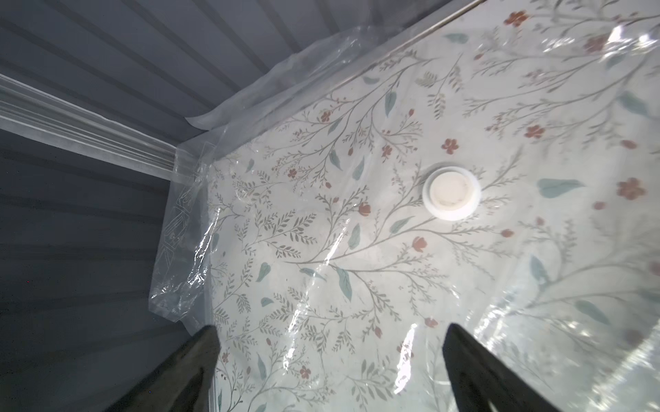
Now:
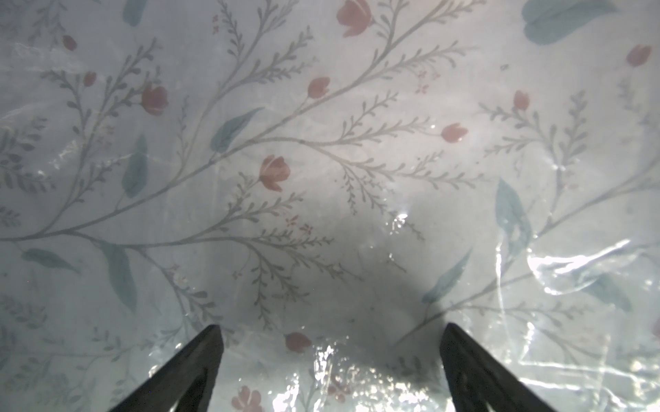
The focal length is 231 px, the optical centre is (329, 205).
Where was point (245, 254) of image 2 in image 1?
[405, 278]
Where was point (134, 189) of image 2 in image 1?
[353, 246]
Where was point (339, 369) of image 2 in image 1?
hidden
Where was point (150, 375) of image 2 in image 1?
[356, 331]
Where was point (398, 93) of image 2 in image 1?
[478, 214]
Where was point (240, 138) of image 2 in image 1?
[403, 228]
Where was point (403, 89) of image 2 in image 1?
[481, 213]
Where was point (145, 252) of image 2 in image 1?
[357, 273]
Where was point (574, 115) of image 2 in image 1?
[568, 229]
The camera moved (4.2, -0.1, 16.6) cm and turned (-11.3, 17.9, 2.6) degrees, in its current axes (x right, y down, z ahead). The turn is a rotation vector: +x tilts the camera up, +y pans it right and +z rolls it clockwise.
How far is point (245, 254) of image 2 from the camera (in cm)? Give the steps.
In image 1: (405, 278)
Lens distortion: small
With the camera's turn undone = (405, 278) rotated by (11.3, -17.9, -2.6) degrees = (331, 226)
Parallax in x = 331 - 245 = 86 px
Pixels from centre = 331 - 329 = 2 px
Depth = (focal length * move right - pixels from centre * move ahead) / parallax = (231 * 4.2 - 2 * 16.6) / 86 = (970.2 - 33.2) / 86 = 937 / 86 = 10.9 cm
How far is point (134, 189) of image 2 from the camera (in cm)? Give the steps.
In image 1: (353, 246)
Lens distortion: small
With the camera's turn undone = (353, 246) rotated by (11.3, -17.9, -2.6) degrees = (281, 200)
Parallax in x = 281 - 134 = 147 px
Pixels from centre = 281 - 329 = -48 px
Depth = (focal length * move right - pixels from centre * move ahead) / parallax = (231 * 4.2 - (-48) * 16.6) / 147 = (970.2 - (-796.8)) / 147 = 1767 / 147 = 12.0 cm
